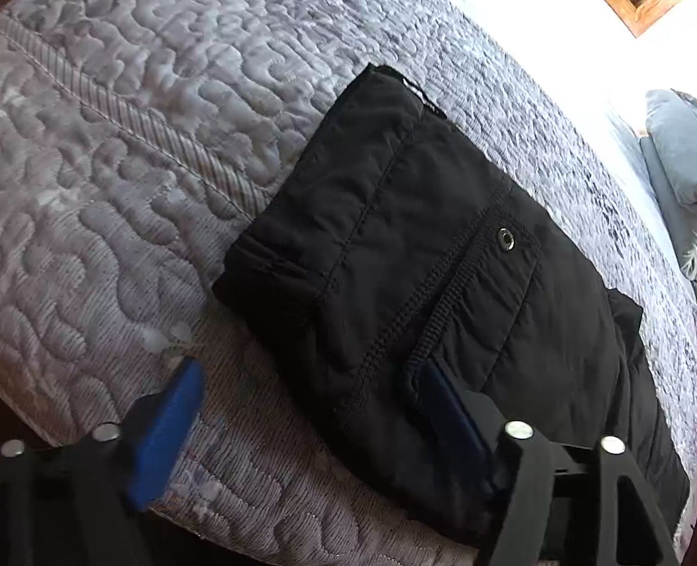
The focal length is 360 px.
Figure out whether point (417, 461) or point (331, 49) is nearer the camera.

point (417, 461)

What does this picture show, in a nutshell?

It shows a gripper with blue pads next to a black fabric item, apparently a garment, lying on a grey quilted bedspread.

I'd like the distance from the camera to the black pants at (428, 263). [cm] A rough figure will do.

16

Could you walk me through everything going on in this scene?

A dark, padded-looking piece of fabric with stitched seams and a small metal snap lies on a grey quilted cover with a swirling stitch pattern. Gripper fingers with blue pads reach in from the bottom edge. Pale blue, cushion-like items sit against a bright background at the upper right.

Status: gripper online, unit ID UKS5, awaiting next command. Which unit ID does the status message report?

UKS5

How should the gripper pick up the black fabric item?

Pinch a fold of the fabric gently and lift slowly so it doesn't drag the cover along.

So which is further, point (540, 447) or the grey quilted bedspread at (92, 114)?

grey quilted bedspread at (92, 114)

Tell me how far it is between the black pants at (428, 263) and the grey quilted bedspread at (92, 114). [cm] A rough figure will do.

19

